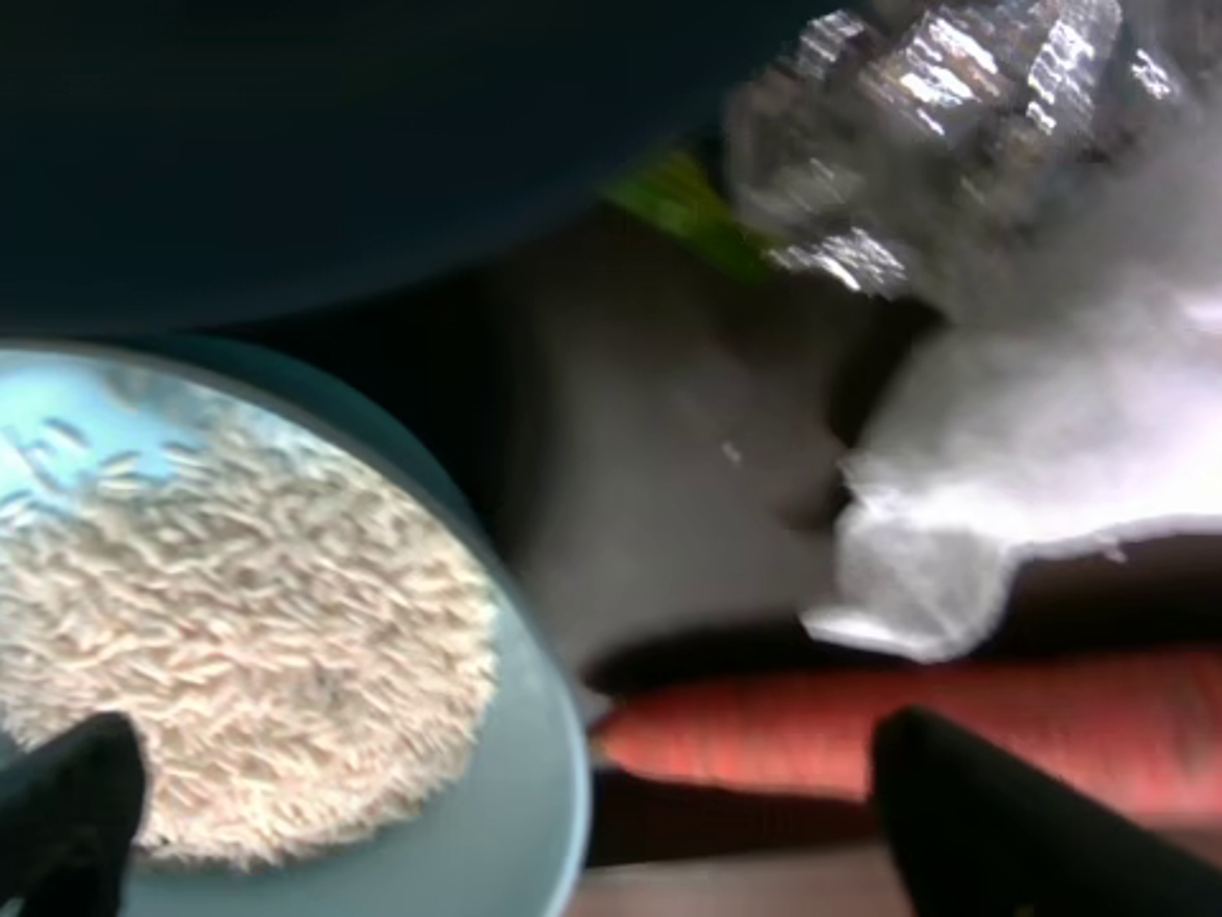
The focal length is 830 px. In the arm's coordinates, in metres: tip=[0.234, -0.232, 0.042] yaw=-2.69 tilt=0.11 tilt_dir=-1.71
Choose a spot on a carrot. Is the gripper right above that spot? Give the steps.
Carrot: pixel (1174, 734)
Spot straight below the gripper: (490, 591)
Offset right in the picture: about 0.111 m
Offset up in the picture: about -0.023 m
Picture right, in the arm's axes = (cos(yaw), sin(yaw)) = (cos(-2.69), sin(-2.69)) = (-0.900, -0.436)
Picture up, in the arm's axes = (-sin(yaw), cos(yaw)) = (0.436, -0.900)
Move = offset right * picture right + offset up * picture up = 0.111 * (-0.900, -0.436) + (-0.023) * (0.436, -0.900) = (-0.110, -0.028) m
Target = tip + move = (0.234, -0.232) + (-0.110, -0.028) = (0.124, -0.260) m
Length of the move = sqrt((-0.110)^2 + (-0.028)^2) = 0.114 m
Lined up (within 0.02 m)? 0.114 >= 0.02, so no
